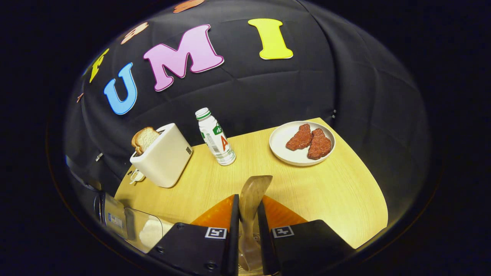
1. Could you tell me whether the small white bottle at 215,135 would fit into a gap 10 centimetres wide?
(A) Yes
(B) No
(A)
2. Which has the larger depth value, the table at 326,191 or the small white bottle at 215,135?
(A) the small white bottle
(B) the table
(A)
